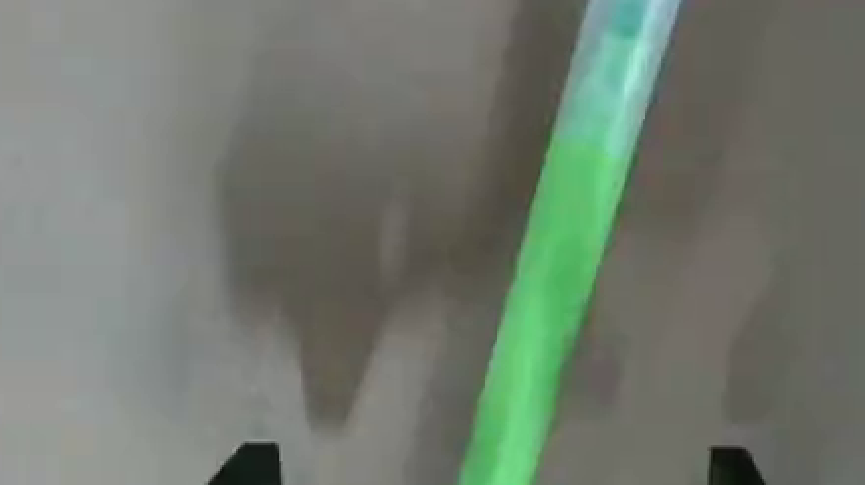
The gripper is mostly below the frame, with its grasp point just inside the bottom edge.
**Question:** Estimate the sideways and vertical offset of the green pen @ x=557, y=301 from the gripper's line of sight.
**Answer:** Right 1.2 centimeters; up 3.6 centimeters

